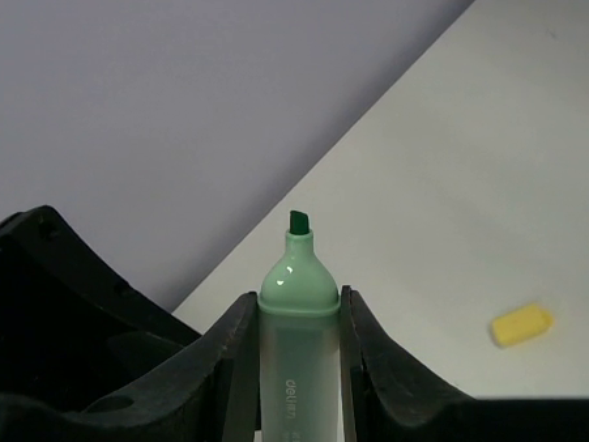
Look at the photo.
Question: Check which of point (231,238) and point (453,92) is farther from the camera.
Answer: Point (231,238) is further away.

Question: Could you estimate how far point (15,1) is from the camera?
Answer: Depth: 44.8 centimetres.

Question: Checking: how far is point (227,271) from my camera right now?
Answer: About 63.4 centimetres.

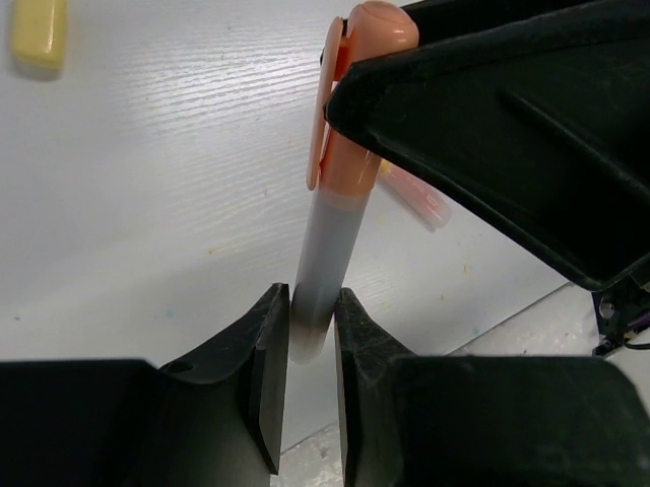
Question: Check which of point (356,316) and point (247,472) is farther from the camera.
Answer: Point (356,316) is further away.

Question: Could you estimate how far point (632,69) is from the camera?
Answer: Depth: 7.7 centimetres.

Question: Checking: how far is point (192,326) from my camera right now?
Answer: About 26.6 centimetres.

